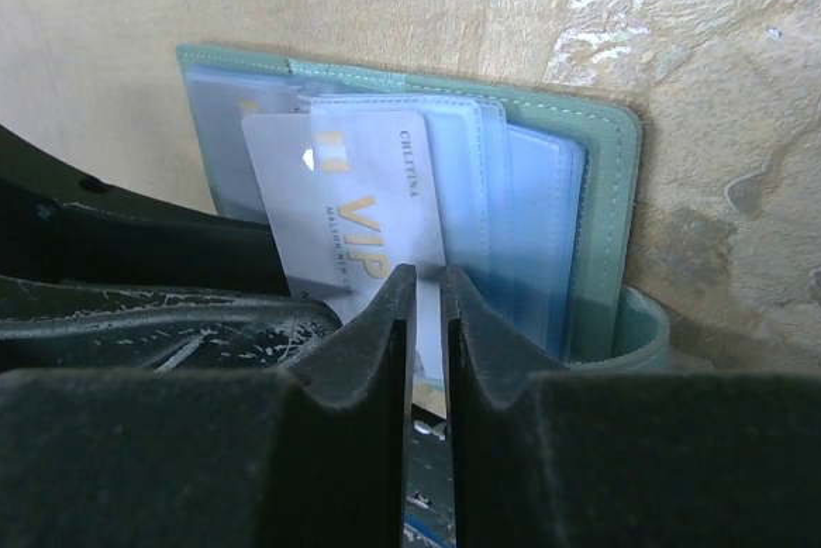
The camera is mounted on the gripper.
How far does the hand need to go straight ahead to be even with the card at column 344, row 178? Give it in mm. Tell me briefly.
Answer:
20 millimeters.
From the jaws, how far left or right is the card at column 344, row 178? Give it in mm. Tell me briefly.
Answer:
Something like 23 millimeters to the left.
